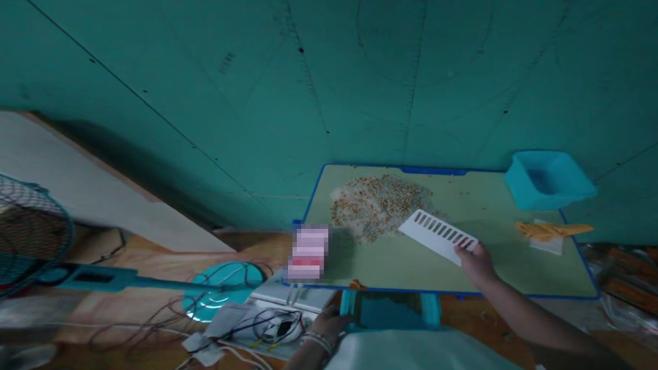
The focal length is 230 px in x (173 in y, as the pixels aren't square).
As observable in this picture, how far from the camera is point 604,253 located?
0.773m

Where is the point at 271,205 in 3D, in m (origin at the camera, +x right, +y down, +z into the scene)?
(-0.236, 0.127, 1.085)

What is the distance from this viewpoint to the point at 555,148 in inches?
17.93

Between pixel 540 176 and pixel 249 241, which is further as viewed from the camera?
pixel 249 241

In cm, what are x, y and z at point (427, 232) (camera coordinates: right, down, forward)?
(19.2, 12.4, 41.7)

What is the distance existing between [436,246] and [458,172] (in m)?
0.327

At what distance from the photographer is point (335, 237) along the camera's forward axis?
1.662 feet

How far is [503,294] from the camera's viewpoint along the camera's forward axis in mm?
259

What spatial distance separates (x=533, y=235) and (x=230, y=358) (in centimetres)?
116.9

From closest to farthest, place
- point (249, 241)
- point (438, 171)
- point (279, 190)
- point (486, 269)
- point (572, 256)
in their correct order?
point (486, 269) < point (572, 256) < point (438, 171) < point (279, 190) < point (249, 241)

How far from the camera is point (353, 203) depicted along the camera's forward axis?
551mm

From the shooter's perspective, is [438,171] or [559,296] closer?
[559,296]

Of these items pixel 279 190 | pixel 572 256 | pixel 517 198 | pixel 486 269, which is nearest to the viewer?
pixel 486 269

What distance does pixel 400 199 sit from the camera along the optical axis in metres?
0.532

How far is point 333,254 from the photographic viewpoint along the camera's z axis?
482 mm

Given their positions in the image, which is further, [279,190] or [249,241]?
[249,241]

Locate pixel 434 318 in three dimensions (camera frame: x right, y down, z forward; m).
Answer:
(0.190, 0.337, 0.355)

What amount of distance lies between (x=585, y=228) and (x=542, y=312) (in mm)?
317

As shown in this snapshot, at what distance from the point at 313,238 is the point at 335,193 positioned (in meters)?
0.168

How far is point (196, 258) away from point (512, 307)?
4.797 ft

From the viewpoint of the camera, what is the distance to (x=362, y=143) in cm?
63.7

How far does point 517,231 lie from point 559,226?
0.284 feet

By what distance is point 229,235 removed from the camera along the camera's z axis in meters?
1.384
